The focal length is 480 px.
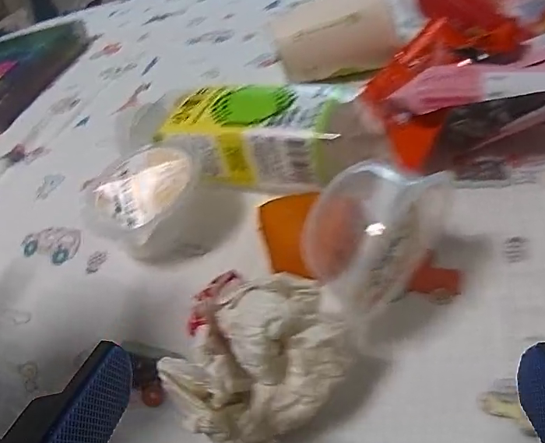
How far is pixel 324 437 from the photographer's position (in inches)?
6.46

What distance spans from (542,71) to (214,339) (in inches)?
7.41

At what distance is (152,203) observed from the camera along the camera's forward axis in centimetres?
24.1

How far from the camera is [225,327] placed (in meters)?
0.159

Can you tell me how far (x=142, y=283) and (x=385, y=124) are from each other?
0.158 metres

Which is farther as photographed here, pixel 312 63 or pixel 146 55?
pixel 146 55

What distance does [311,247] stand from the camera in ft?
0.583

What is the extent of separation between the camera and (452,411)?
0.520 feet

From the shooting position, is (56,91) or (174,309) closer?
(174,309)

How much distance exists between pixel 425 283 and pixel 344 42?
0.612ft

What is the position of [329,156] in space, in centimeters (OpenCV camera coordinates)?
(2.8, -3.1, 23.1)

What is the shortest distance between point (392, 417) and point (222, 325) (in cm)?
7.1

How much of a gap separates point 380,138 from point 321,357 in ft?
0.512

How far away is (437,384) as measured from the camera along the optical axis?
168mm

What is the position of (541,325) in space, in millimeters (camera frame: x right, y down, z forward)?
(109, 43, 171)

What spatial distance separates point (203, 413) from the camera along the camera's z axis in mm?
150

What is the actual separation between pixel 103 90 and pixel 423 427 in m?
0.423

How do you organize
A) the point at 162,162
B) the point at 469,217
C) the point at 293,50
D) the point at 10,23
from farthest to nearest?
the point at 10,23 → the point at 293,50 → the point at 162,162 → the point at 469,217

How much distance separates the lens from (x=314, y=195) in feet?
0.732

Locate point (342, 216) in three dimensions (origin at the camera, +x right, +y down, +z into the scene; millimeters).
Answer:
(26, -2, 176)

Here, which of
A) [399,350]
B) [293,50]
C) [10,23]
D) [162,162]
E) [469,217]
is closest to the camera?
[399,350]

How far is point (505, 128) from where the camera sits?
0.225 meters

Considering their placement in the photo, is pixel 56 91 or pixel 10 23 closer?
pixel 56 91
